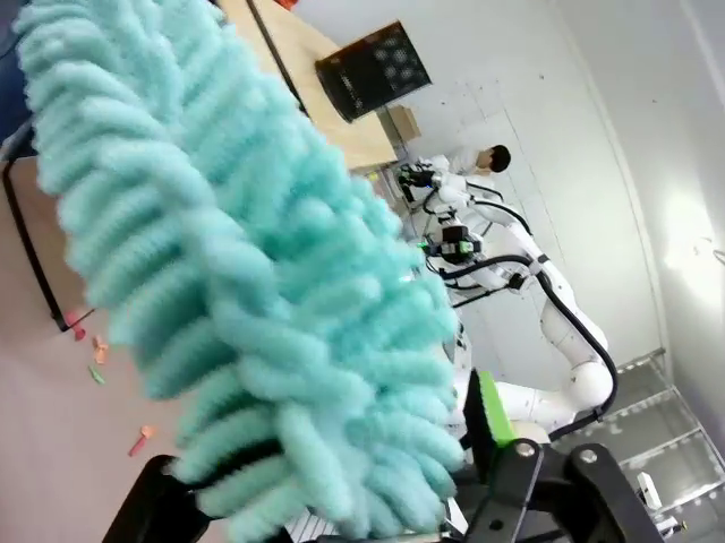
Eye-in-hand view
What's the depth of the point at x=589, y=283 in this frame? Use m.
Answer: approx. 3.14 m
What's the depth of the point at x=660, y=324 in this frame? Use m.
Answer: approx. 3.02 m
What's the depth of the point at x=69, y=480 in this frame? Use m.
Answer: approx. 0.30 m
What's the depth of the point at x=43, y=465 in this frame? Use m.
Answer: approx. 0.28 m
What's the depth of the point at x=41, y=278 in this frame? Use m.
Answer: approx. 0.36 m
